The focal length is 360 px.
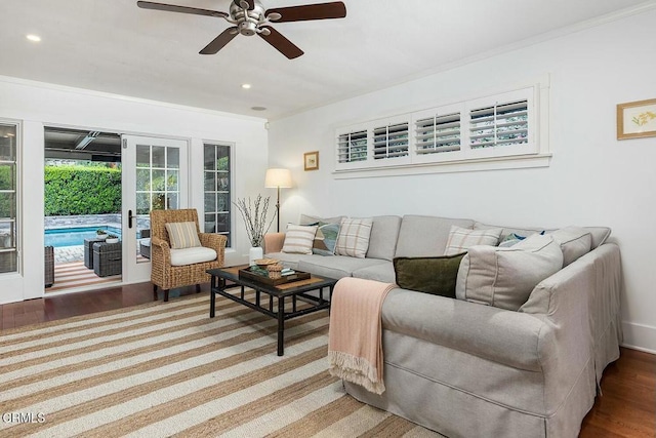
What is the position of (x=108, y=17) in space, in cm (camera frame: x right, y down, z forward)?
(-159, -145, 260)

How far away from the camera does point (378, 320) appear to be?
5.63ft

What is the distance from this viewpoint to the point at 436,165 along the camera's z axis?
369 centimetres

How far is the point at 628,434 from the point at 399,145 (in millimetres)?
3007

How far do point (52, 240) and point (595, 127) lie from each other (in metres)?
10.5

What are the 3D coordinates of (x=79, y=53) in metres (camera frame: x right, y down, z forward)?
(-2.23, -1.48, 3.22)

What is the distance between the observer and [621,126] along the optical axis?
2.61 metres

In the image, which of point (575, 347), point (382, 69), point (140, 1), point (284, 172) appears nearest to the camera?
point (575, 347)

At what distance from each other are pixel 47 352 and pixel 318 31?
3089mm

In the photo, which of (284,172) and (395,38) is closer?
(395,38)

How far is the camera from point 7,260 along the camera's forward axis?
3.92m

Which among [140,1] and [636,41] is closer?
[140,1]

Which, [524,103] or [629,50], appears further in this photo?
[524,103]

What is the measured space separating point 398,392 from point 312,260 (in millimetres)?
2103

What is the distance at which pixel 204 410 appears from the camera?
1.83 metres

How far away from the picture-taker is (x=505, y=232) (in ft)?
9.68

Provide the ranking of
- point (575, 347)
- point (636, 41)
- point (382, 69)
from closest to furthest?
point (575, 347) → point (636, 41) → point (382, 69)

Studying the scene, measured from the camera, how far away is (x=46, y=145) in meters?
7.39

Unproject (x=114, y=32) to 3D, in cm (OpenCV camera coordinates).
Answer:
(-168, -146, 282)

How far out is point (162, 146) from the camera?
4.98 metres

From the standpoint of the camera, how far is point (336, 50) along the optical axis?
3.19 metres

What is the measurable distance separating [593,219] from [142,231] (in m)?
5.00

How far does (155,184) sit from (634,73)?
515cm
